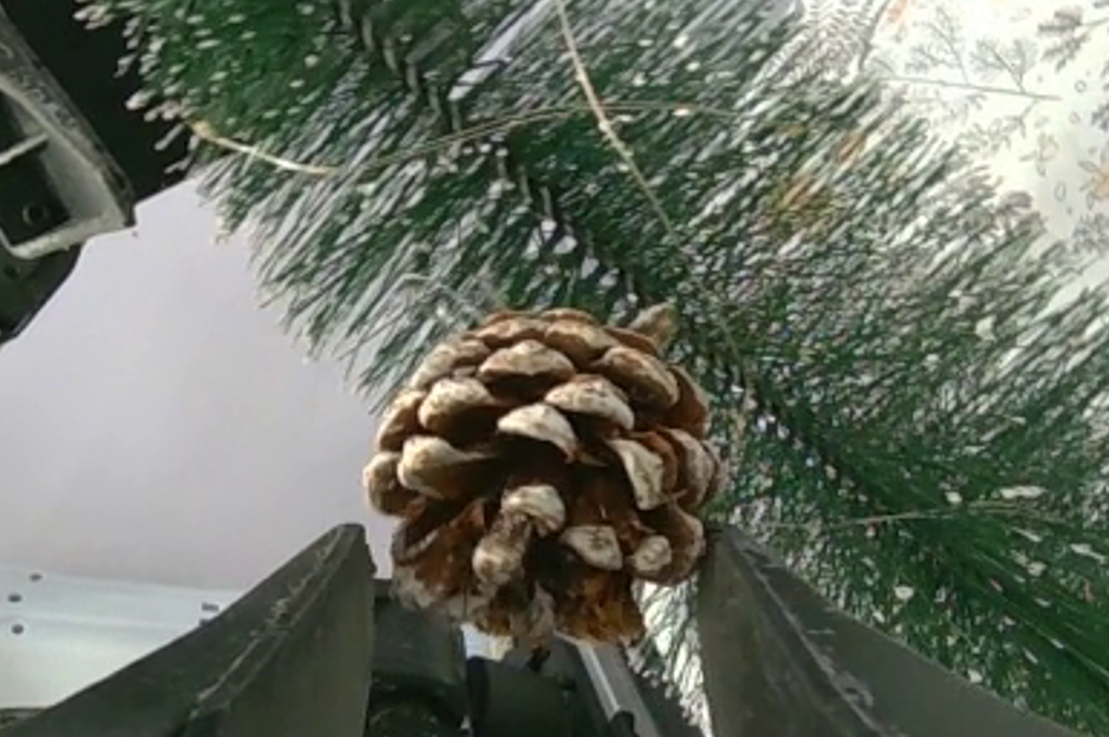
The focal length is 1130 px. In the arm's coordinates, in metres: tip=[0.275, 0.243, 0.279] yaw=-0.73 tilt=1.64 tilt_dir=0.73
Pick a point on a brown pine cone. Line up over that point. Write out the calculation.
Brown pine cone: at (545, 467)
Going straight down, the gripper lands at: (527, 553)
Error right in the picture ≈ 0.016 m
Error up in the picture ≈ -0.001 m
Picture right, in the arm's axes = (cos(yaw), sin(yaw)) = (cos(-0.73), sin(-0.73)) = (0.745, -0.667)
Picture up, in the arm's axes = (-sin(yaw), cos(yaw)) = (0.667, 0.745)
Move = error right × picture right + error up × picture up = 0.016 × (0.745, -0.667) + (-0.001) × (0.667, 0.745) = (0.011, -0.011) m
New position = tip + move = (0.275, 0.243) + (0.011, -0.011) = (0.286, 0.232) m
Distance to move = √(0.011² + (-0.011)²) = 0.016 m
Lined up to begin with (within 0.02 m)? 0.016 < 0.02, so yes
